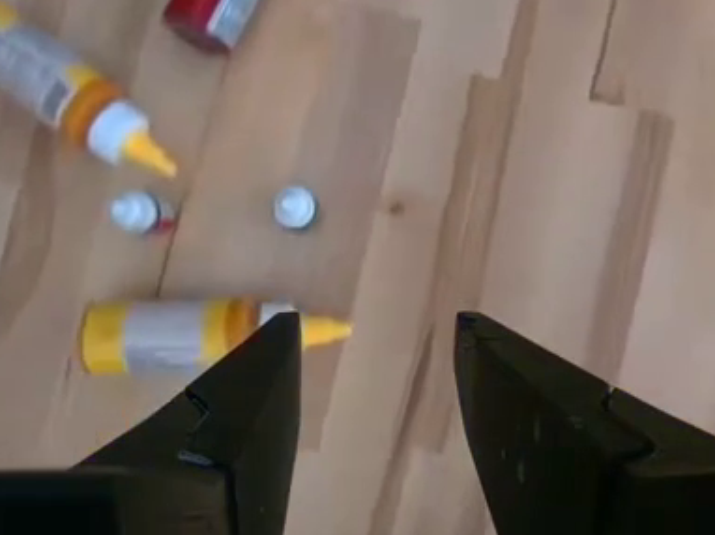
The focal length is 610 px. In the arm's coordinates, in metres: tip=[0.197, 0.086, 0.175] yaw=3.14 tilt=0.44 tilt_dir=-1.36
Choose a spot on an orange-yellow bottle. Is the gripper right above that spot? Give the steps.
Orange-yellow bottle: at (29, 64)
Spot straight below the gripper: (392, 306)
Error right in the image ≈ -0.163 m
Error up in the image ≈ 0.109 m
Image right, in the arm's axes = (cos(yaw), sin(yaw)) = (cos(3.14), sin(3.14)) = (-1.000, 0.002)
Image up, in the arm's axes = (-sin(yaw), cos(yaw)) = (-0.002, -1.000)
Move = error right * image right + error up * image up = -0.163 * (-1.000, 0.002) + 0.109 * (-0.002, -1.000) = (0.163, -0.109) m
New position = tip + move = (0.197, 0.086) + (0.163, -0.109) = (0.360, -0.023) m
Length of the move = sqrt(0.163^2 + (-0.109)^2) = 0.196 m
Lined up (within 0.02 m)? 0.196 >= 0.02, so no
